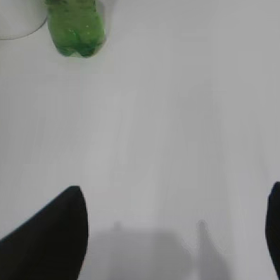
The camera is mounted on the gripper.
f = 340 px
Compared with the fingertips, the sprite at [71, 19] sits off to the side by 93 mm to the left.
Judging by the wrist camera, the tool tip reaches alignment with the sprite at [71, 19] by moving up.
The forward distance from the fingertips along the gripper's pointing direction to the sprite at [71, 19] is 235 mm.
